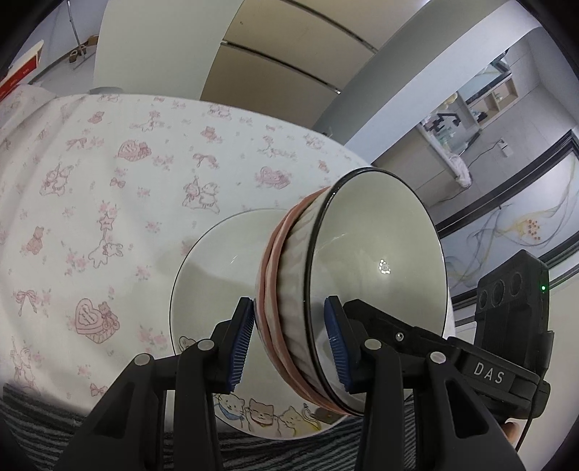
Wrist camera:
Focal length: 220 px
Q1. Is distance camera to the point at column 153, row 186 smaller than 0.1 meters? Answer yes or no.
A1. No

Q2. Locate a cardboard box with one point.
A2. Not found

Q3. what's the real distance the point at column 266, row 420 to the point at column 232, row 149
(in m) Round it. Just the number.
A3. 0.31

